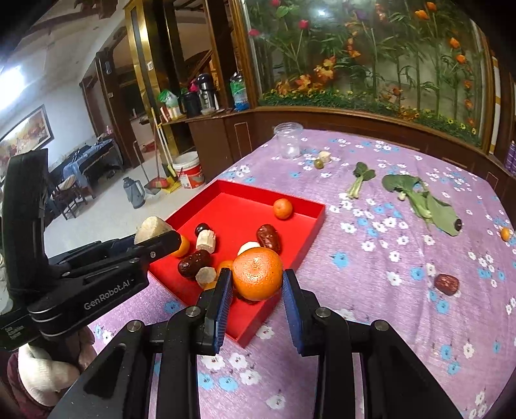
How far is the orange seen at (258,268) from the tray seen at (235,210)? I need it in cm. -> 26.7 cm
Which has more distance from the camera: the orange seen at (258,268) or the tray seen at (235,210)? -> The tray
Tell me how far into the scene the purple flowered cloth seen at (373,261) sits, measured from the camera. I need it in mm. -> 240 mm
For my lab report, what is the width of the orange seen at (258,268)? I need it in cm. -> 2.9 cm
